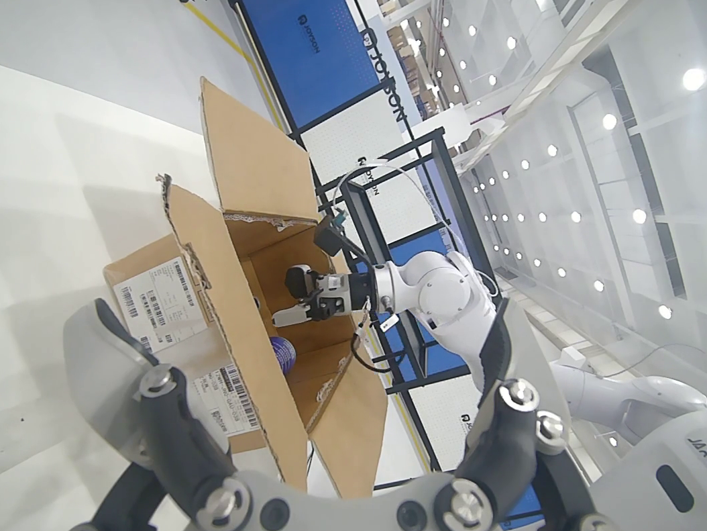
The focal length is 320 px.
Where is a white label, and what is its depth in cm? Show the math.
Location: (159, 304)
Edge pixels: (145, 272), (176, 342)
Apparent size = √((176 - 145)² + (342 - 272)²) = 77 px
Physical size ≈ 7.6 cm
Depth = focal length · physical size / apparent size = 320 · 7.6 / 77 = 31.6 cm
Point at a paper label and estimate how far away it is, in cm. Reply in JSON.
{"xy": [216, 395], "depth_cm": 30.3}
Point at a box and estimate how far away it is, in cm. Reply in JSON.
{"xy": [254, 168], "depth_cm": 36.4}
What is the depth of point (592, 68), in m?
4.036
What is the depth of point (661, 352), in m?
4.301
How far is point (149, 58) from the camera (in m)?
1.606
